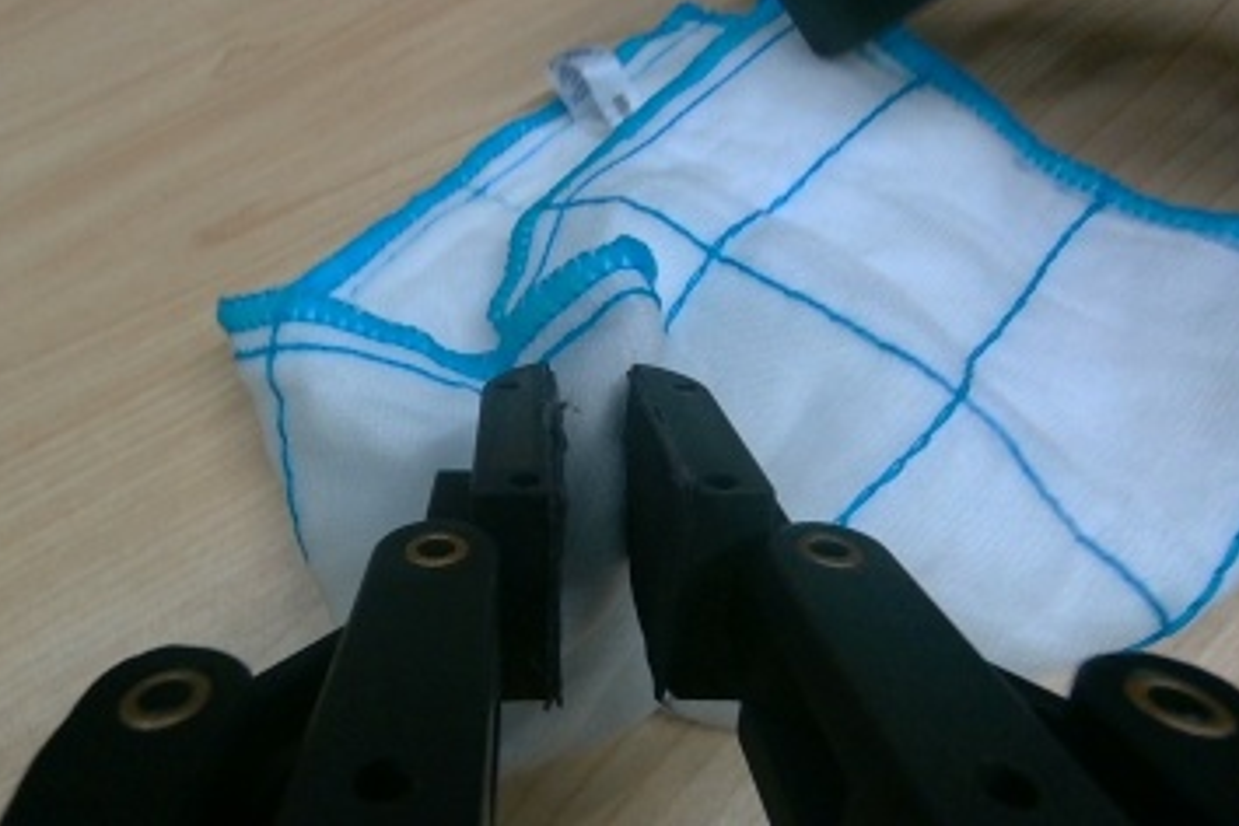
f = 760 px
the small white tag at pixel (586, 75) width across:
0.6 in
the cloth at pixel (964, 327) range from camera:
5.9 in
